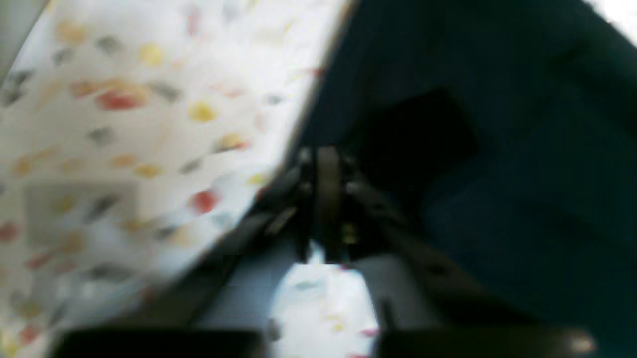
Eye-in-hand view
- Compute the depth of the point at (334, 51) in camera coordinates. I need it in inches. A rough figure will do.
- 6 in.
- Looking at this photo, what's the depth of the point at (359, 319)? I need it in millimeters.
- 166 mm.
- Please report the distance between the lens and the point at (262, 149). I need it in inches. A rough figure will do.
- 6 in.
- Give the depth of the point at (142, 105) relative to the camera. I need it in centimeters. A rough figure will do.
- 14 cm.
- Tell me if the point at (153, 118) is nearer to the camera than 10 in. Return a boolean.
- True
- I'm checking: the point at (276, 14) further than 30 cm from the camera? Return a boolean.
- False
